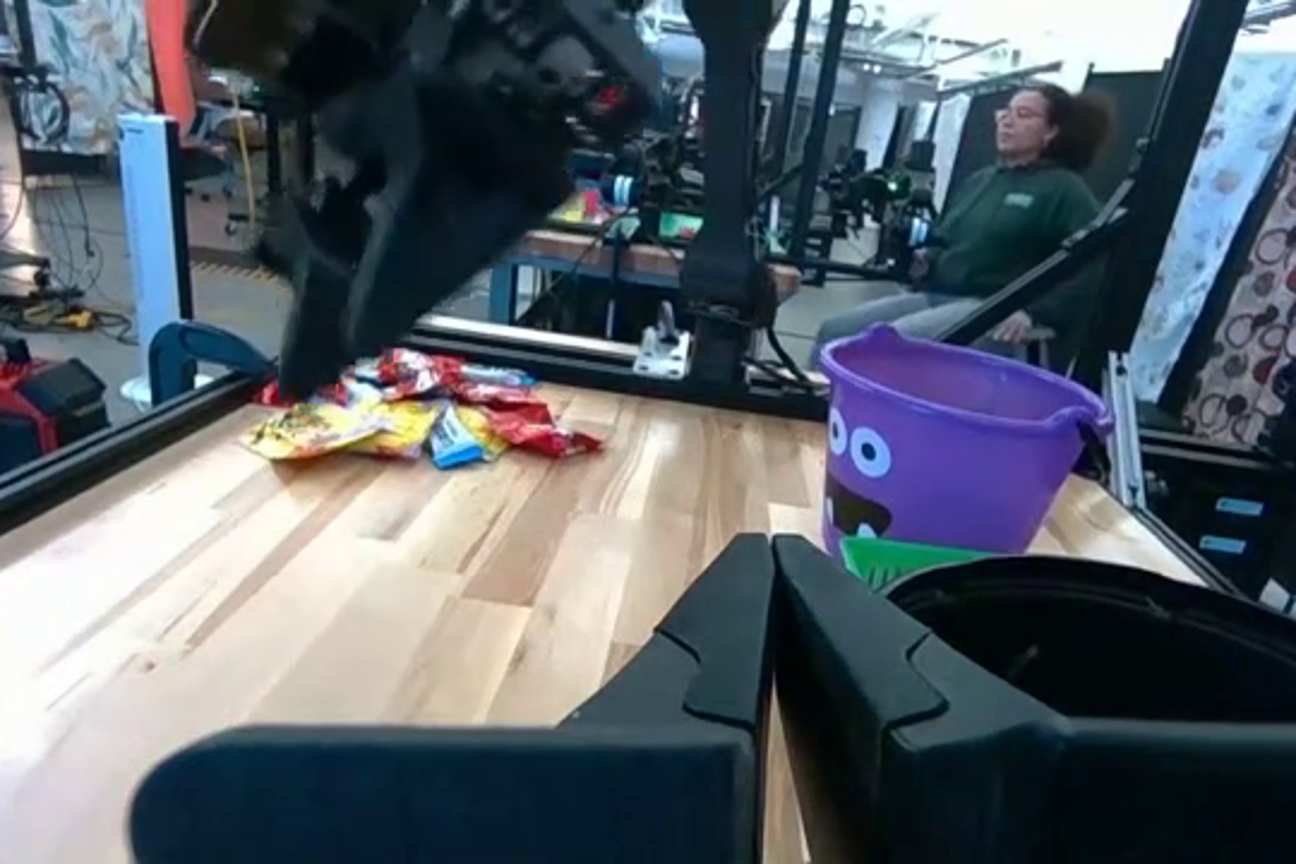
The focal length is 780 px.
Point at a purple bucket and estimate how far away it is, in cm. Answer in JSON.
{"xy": [954, 421], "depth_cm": 37.9}
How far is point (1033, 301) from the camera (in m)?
0.731
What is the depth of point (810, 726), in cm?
8.1
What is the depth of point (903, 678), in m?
0.066
